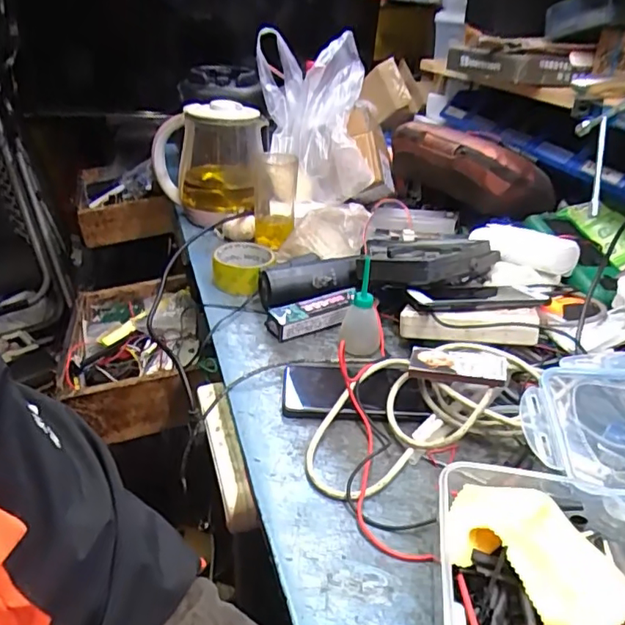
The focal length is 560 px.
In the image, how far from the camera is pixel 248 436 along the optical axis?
0.53 meters

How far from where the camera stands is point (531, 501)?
0.39 meters

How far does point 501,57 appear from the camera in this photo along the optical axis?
2.741 ft

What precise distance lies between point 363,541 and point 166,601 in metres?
0.18

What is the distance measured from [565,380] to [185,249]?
59.3 cm

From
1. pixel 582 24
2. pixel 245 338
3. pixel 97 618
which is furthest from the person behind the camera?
pixel 582 24

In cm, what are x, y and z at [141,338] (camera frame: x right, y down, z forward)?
(-26.0, 3.9, 84.2)

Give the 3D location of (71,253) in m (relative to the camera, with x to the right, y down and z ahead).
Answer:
(-0.853, -0.209, 1.966)

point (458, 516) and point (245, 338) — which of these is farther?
point (245, 338)

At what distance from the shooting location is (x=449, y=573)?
36.1cm

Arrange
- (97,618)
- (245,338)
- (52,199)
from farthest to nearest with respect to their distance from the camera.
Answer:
(52,199)
(245,338)
(97,618)

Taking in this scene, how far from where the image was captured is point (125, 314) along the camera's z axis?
0.97m

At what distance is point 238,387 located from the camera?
23.54 inches

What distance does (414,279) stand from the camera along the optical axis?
0.66 meters

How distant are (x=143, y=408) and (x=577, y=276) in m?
0.63

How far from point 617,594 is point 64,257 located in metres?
1.96

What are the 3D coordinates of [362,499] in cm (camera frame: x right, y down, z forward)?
(4.1, 15.6, 46.3)

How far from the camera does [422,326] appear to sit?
63.7 centimetres

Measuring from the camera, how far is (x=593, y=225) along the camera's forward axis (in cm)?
87.0

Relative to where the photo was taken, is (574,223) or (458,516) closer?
(458,516)

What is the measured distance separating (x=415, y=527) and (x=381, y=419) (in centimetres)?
12.8

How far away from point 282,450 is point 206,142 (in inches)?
24.95

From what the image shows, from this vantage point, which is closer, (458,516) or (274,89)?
(458,516)
